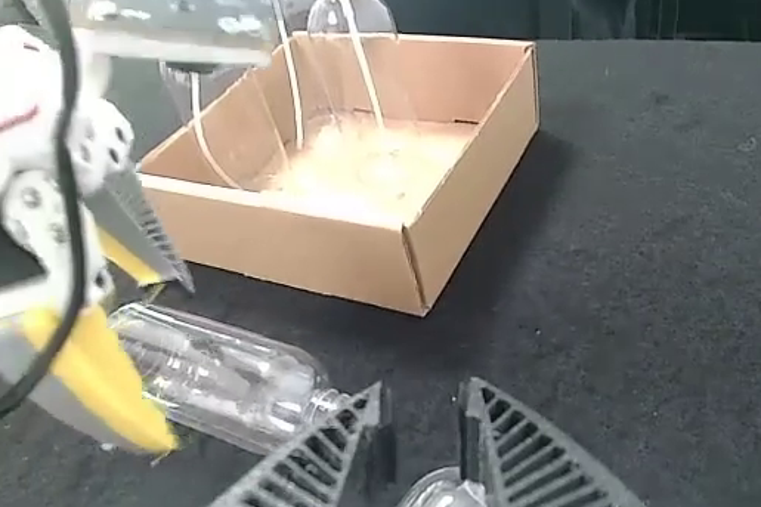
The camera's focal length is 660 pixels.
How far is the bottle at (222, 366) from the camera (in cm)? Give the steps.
Real size ≈ 4.2 cm
Endpoints: (202, 431), (235, 328)
Size in the image = √((235 - 202)² + (431 - 328)²) = 108 px
Depth = focal length · real size / size in the image = 660 · 4.2 / 108 = 25.7 cm
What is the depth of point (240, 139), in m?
0.34
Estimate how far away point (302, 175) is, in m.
0.36
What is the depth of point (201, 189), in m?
0.28
